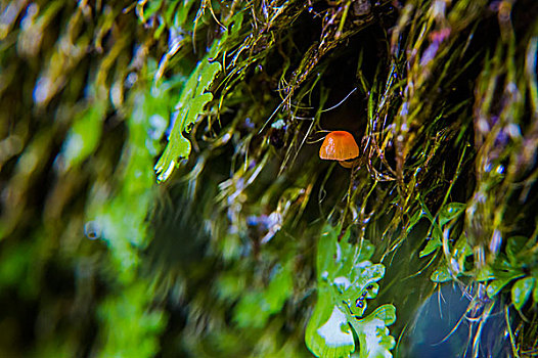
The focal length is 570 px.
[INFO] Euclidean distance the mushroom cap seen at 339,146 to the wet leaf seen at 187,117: 3.3 centimeters
